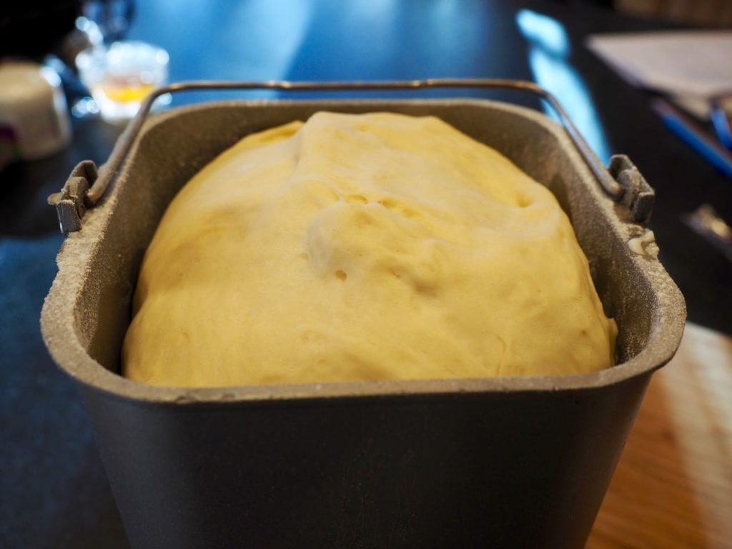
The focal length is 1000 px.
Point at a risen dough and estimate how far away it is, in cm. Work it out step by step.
Position in the image: (361, 263)
Opposite edges: (141, 270), (584, 263)
Span in the image = √((584 - 141)² + (270 - 263)²) = 443 px
Real span ≈ 14.8 cm
Depth = focal length × real span / span in the image = 1000 × 14.8 / 443 = 33.4 cm
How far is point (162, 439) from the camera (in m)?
0.27
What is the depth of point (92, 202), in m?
0.34
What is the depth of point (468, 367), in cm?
31.5
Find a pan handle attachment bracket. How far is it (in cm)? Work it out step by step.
Position in the image: (73, 196)
Opposite edges: (61, 231), (88, 160)
Span in the image = √((88 - 61)² + (231 - 160)²) = 76 px
Real span ≈ 2.5 cm
Depth = focal length × real span / span in the image = 1000 × 2.5 / 76 = 32.9 cm
